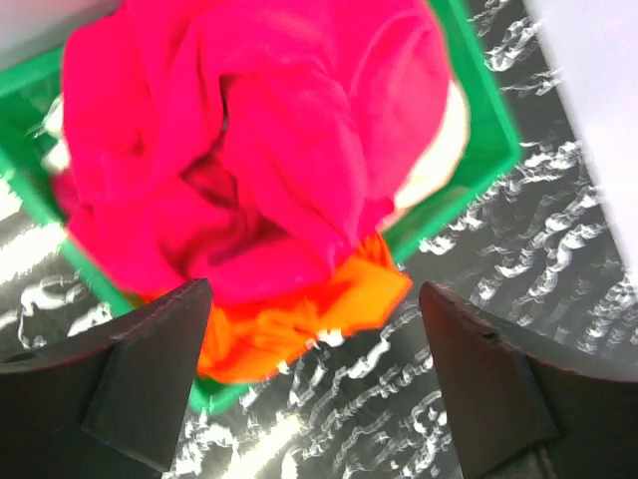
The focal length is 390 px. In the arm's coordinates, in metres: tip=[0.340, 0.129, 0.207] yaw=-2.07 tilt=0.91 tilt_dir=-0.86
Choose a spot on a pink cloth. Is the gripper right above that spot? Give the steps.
Pink cloth: pixel (255, 205)
Spot straight below the gripper: (251, 268)
Error right in the image ≈ 0.003 m
Error up in the image ≈ 0.039 m
Image right, in the arm's axes = (cos(yaw), sin(yaw)) = (cos(-2.07), sin(-2.07)) = (-0.479, -0.878)
Image up, in the arm's axes = (-sin(yaw), cos(yaw)) = (0.878, -0.479)
Move = error right * image right + error up * image up = 0.003 * (-0.479, -0.878) + 0.039 * (0.878, -0.479) = (0.033, -0.021) m
New position = tip + move = (0.340, 0.129) + (0.033, -0.021) = (0.373, 0.108) m
Distance to move = sqrt(0.033^2 + (-0.021)^2) = 0.039 m
Lined up (within 0.02 m)? 0.039 >= 0.02, so no
